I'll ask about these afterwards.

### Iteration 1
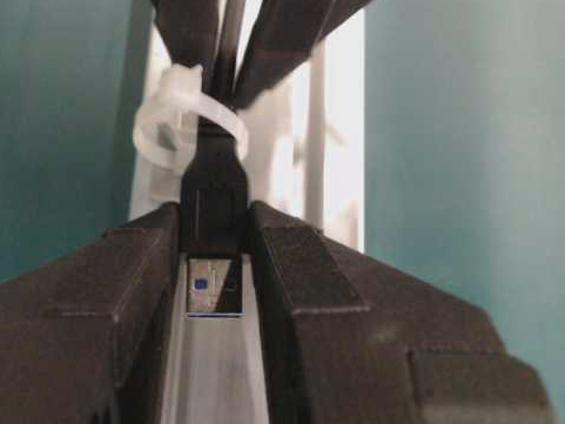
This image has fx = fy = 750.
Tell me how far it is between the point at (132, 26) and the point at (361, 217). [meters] 0.096 meters.
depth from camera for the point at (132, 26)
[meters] 0.233 meters.

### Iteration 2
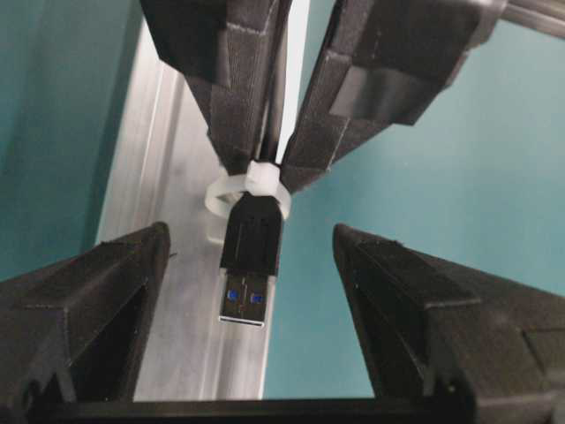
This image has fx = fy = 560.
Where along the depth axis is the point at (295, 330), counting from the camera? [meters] 0.204 meters.
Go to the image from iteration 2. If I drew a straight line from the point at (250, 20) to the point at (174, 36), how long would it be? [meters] 0.017 meters.
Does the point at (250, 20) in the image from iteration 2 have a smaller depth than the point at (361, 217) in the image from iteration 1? Yes.
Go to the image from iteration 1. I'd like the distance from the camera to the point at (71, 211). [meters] 0.213 meters.
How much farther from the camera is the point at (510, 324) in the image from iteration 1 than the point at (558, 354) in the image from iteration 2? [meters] 0.139 meters.
